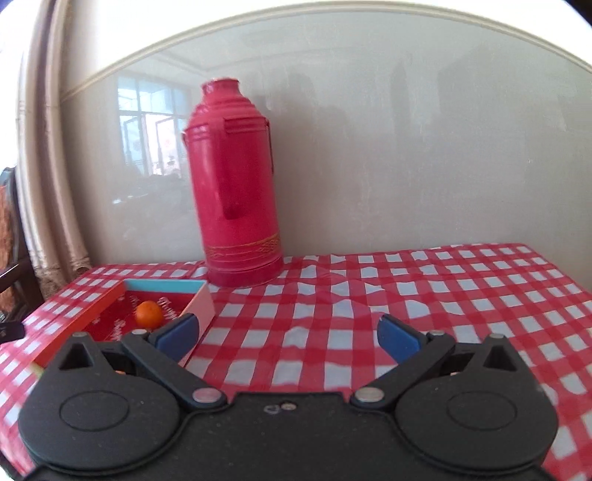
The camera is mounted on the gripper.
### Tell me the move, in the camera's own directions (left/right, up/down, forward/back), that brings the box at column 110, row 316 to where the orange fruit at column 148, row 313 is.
78 mm right, 13 mm up, 1 mm back

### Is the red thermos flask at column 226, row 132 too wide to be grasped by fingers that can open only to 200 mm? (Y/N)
N

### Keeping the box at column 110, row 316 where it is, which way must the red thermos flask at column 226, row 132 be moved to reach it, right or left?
left

